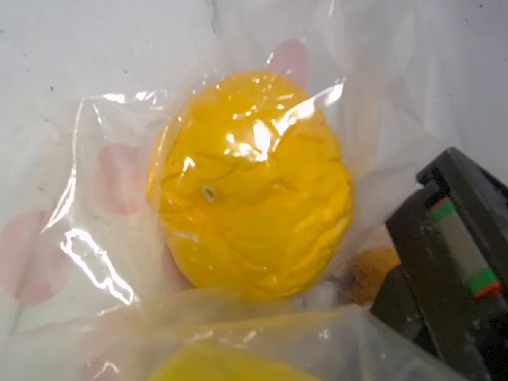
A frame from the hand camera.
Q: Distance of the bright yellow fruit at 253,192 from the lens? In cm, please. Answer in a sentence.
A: The bright yellow fruit at 253,192 sits 12.8 centimeters from the camera.
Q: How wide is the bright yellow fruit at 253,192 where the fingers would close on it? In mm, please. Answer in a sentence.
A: Edge to edge, the bright yellow fruit at 253,192 spans 62 millimeters.
